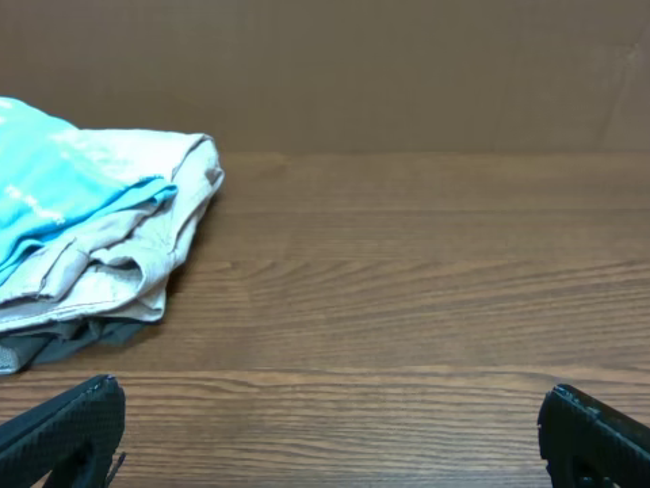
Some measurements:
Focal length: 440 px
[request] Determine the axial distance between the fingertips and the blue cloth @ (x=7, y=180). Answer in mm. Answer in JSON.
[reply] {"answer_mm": 244}
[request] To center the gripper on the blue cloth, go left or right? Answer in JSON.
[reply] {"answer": "left"}
